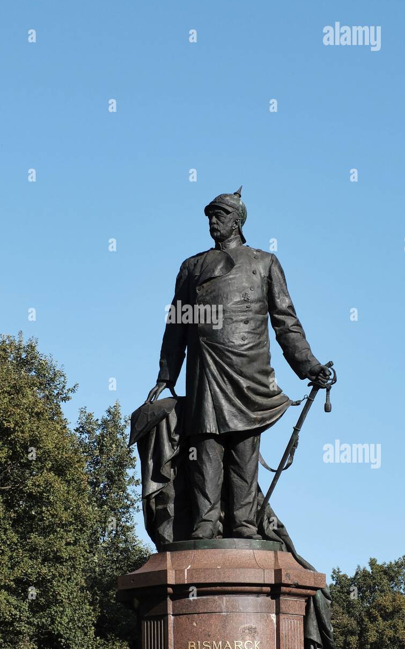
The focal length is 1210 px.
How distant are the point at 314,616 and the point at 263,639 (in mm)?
1251

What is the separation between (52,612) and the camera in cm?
3234

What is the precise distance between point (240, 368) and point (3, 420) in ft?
64.7

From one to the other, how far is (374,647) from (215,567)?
46.5 meters

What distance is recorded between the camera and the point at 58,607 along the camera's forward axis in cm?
3241

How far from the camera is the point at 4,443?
31956mm

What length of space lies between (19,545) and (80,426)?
1213cm

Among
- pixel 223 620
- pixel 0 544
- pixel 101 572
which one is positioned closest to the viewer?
pixel 223 620

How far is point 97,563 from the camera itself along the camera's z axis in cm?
3885

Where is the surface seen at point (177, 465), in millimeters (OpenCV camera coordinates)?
(-267, 1498, 12808)

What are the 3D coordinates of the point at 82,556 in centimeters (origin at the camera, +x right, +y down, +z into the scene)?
(-331, 640, 3321)

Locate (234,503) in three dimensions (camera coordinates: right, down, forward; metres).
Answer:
(0.33, 1.87, 12.61)

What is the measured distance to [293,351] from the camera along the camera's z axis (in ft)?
43.7

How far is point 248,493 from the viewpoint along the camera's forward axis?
12654 mm

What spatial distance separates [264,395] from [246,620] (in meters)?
2.45

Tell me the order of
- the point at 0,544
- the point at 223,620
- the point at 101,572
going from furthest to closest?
the point at 101,572, the point at 0,544, the point at 223,620

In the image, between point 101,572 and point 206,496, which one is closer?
point 206,496

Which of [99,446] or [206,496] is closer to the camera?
[206,496]

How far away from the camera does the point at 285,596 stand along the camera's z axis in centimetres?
1186

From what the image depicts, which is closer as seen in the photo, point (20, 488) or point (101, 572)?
point (20, 488)

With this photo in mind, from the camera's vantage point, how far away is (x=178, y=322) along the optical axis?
13429 mm

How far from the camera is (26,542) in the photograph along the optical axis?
31.8 meters

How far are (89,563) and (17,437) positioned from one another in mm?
7927
